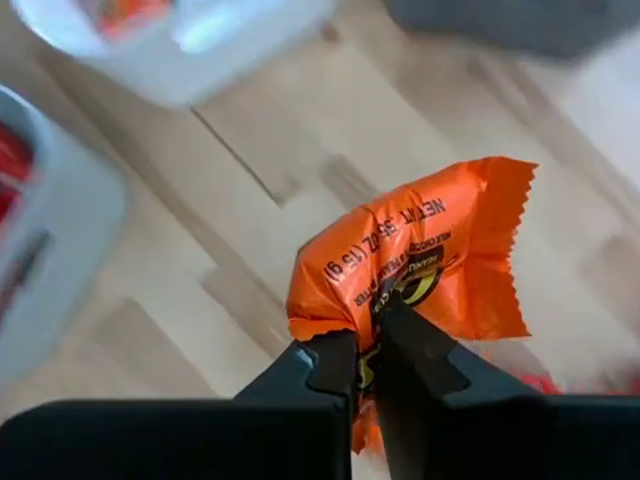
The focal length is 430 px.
What is the distance between the camera and the orange candy at (x=416, y=272)? I need it in mm. No need to be exact.
=> I'd estimate 102 mm.
I'm checking: the spot at pixel (x=540, y=286) further than 100 mm from the camera? (yes/no)
=> Yes
Tell me the distance from the camera to the spot at pixel (x=76, y=178). I need it in mm. No need to be exact.
=> About 169 mm.
100 mm — is the spot at pixel (x=230, y=187) closer than that to the camera? (yes/no)
=> No
